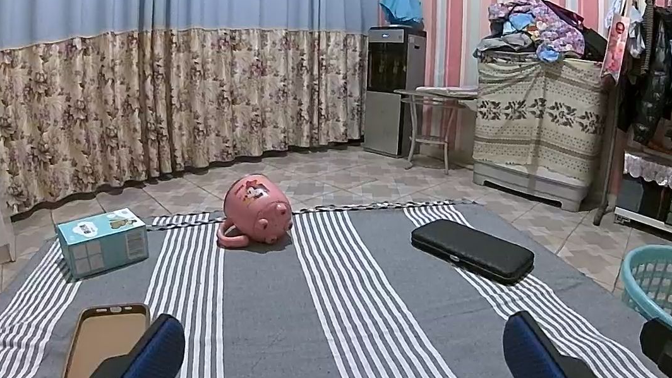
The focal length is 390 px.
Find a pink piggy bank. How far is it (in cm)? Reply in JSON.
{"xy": [259, 212], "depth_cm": 47.7}
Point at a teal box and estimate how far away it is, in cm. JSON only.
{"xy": [97, 243], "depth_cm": 39.6}
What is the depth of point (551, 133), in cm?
197.4
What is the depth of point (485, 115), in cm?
227.2
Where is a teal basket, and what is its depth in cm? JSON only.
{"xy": [655, 286], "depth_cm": 44.6}
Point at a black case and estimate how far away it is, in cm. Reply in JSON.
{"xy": [480, 252], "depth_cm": 45.3}
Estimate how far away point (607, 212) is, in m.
1.993
